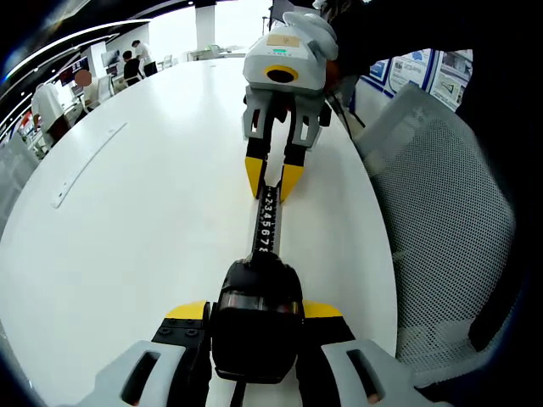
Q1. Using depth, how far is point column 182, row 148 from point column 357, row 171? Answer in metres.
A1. My estimate is 0.290 m.

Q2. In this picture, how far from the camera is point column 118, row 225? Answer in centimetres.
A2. 18.5 cm.

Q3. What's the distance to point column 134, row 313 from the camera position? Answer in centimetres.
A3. About 12.9 cm.

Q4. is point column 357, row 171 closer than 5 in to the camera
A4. No

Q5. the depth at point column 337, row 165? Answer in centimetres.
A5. Estimated at 25.6 cm.

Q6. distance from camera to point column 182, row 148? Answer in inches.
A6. About 10.7 in from the camera.

